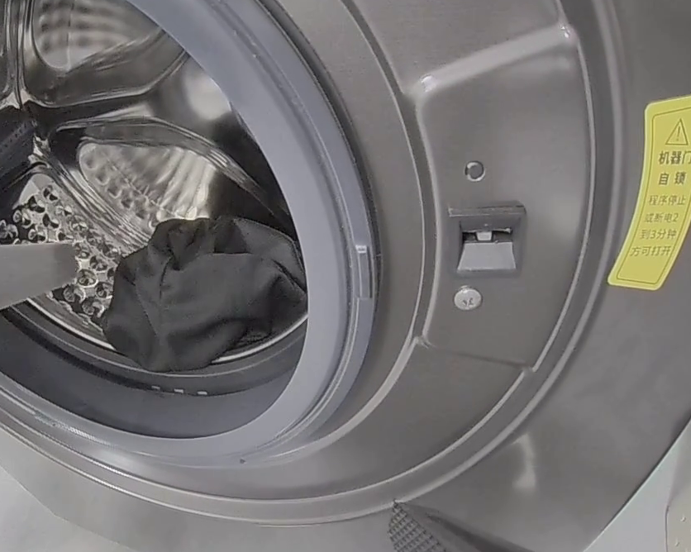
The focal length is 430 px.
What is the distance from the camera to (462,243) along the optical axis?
0.442ft

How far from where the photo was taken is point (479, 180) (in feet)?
0.400

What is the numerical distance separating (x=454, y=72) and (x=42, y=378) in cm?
32.2

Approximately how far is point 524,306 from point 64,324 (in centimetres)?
32.9

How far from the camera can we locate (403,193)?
12.6 centimetres

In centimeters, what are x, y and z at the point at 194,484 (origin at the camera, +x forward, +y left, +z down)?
(28.5, 10.3, 15.7)

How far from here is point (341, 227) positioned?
5.08 inches

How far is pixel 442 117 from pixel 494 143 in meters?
0.015

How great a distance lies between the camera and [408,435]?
0.200 m

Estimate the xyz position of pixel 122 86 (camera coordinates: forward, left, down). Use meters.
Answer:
(0.389, 0.219, -0.206)

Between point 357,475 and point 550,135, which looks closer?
point 550,135

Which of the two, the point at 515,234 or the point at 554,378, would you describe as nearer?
the point at 515,234

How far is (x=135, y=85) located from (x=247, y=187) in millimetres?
161

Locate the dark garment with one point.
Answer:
(207, 285)

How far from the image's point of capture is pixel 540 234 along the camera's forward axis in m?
0.127

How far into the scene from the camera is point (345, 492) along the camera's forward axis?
24.4 cm

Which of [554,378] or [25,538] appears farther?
[25,538]

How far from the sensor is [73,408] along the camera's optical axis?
258 millimetres
